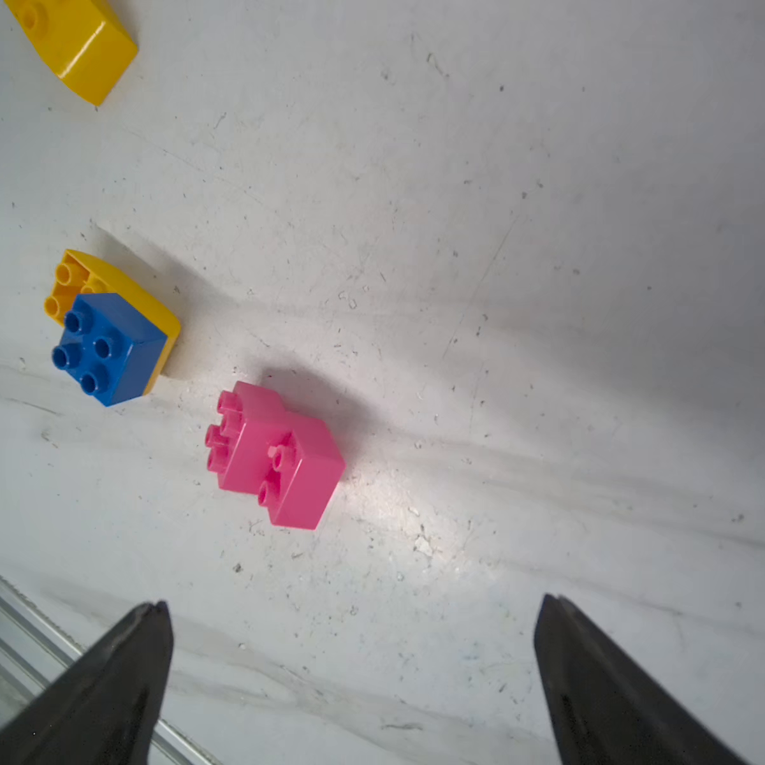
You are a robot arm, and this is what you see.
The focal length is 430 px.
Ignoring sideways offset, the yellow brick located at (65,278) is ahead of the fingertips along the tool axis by 0.128 m.
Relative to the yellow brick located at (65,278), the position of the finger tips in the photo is lower.
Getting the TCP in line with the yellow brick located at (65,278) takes 0.129 m to the left and 0.040 m up.
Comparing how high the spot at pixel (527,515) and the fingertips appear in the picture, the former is higher.
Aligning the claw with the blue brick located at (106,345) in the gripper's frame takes 0.097 m to the left and 0.024 m up.
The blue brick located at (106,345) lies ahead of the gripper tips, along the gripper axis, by 0.094 m.
